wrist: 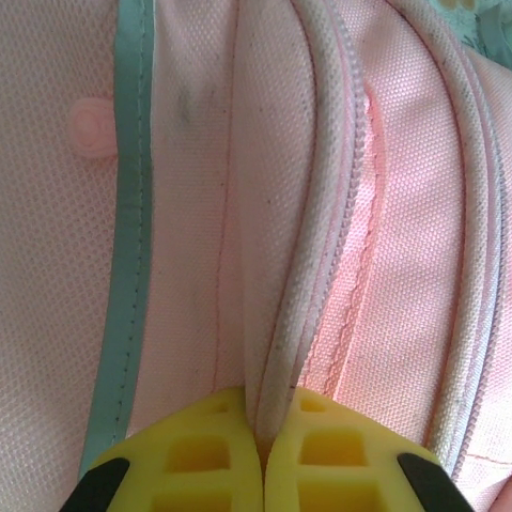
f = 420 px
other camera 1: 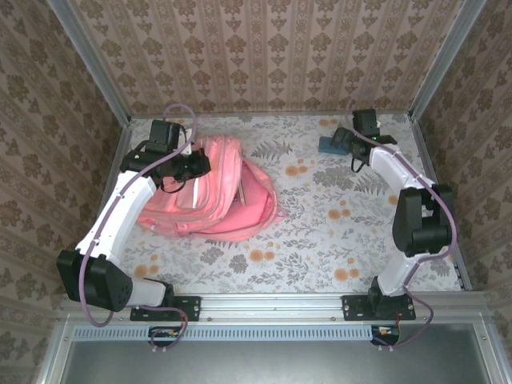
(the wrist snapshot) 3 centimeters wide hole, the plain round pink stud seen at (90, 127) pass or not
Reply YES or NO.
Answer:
YES
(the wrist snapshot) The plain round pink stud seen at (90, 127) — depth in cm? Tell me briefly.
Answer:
It's 9.5 centimeters away.
